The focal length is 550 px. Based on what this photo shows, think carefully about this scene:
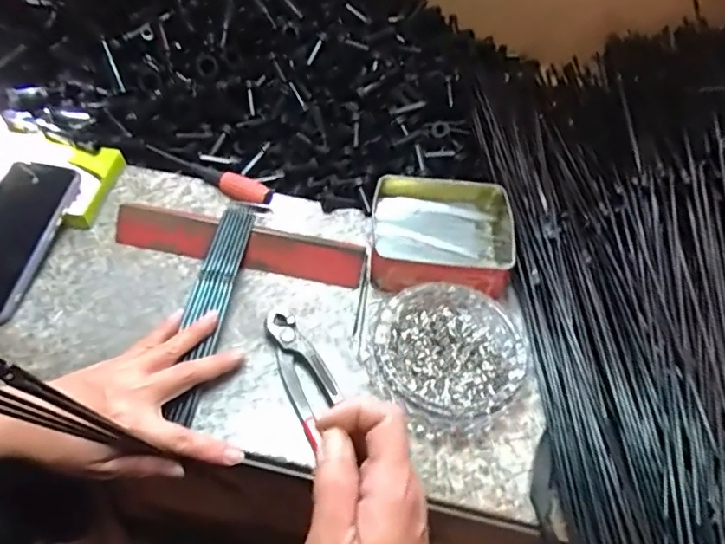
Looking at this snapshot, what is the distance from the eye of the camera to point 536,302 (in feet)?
1.607

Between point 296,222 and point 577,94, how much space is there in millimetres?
356

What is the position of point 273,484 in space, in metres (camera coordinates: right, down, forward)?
(-0.162, 0.383, 0.990)

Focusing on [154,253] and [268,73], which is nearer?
[154,253]

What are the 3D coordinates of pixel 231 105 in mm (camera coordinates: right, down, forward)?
(-146, -186, 609)

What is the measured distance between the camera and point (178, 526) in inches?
37.45

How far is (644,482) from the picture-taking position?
0.404 metres

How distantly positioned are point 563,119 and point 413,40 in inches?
7.92

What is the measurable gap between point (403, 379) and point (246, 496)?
2.218ft

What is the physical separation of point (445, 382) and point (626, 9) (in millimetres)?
582

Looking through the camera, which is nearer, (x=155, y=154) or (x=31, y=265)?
(x=31, y=265)

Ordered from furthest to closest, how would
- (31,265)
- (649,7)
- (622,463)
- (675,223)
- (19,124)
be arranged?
(649,7), (19,124), (675,223), (31,265), (622,463)

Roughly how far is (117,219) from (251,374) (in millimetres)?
216

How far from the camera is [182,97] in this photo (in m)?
0.584

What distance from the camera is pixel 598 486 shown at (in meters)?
0.410

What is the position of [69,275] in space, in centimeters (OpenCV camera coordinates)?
(-26.6, 0.4, 48.6)

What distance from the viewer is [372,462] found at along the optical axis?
264 mm

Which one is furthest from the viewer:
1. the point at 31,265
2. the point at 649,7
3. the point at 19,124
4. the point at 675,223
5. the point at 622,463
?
the point at 649,7

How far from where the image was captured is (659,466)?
407 millimetres

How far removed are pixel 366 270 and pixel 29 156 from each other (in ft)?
1.136

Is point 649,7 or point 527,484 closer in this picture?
point 527,484

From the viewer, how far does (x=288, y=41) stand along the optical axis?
2.022 feet

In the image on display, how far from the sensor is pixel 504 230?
21.73 inches
